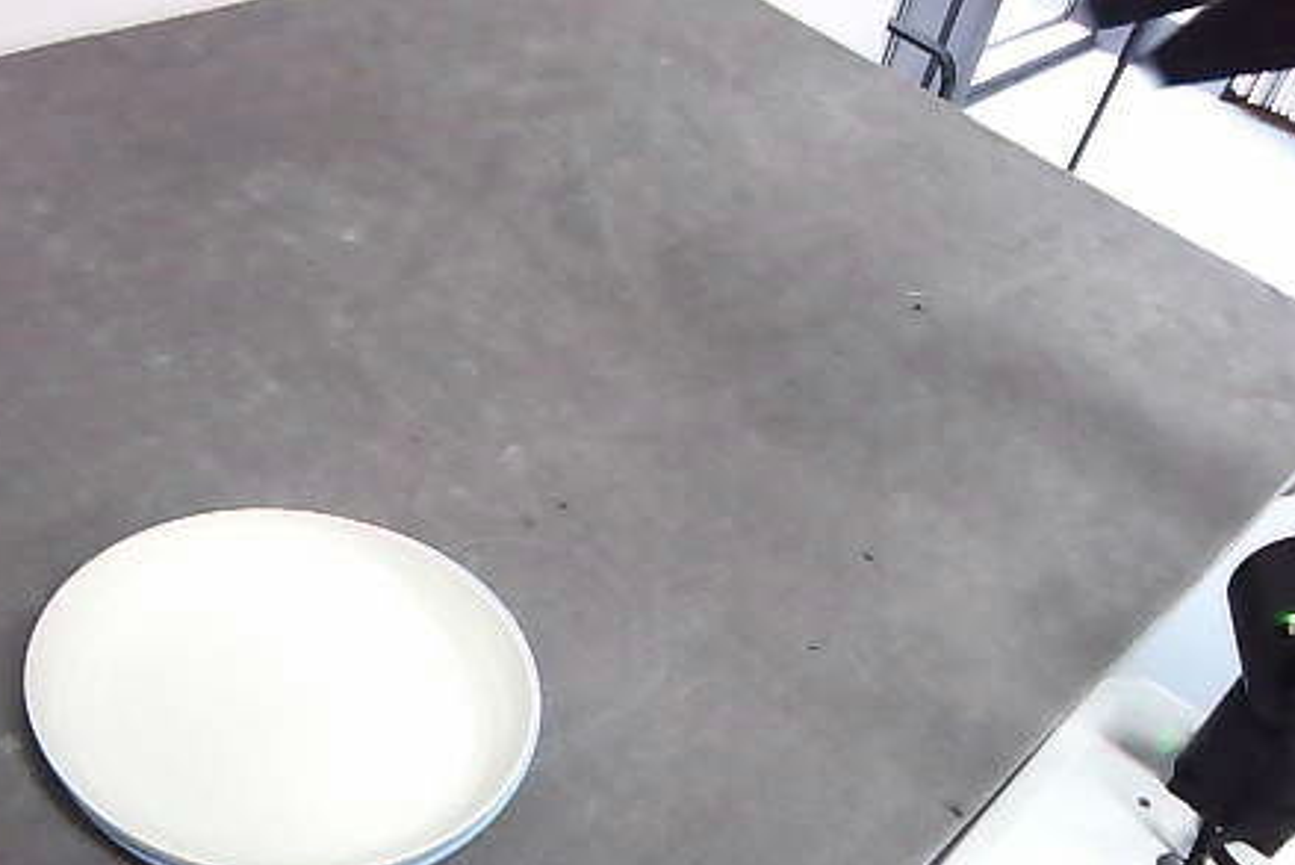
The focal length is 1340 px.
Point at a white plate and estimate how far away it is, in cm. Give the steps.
Location: (287, 701)
Edge pixels: (28, 702), (538, 702)
Size in pixels = 538 - 28 = 510 px
Real size ≈ 20.6 cm
Distance from the camera = focal length * real size / size in pixels = 1340 * 20.6 / 510 = 54.1 cm
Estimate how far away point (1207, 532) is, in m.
0.79
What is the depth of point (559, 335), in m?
0.80
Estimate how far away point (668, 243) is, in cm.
89.2
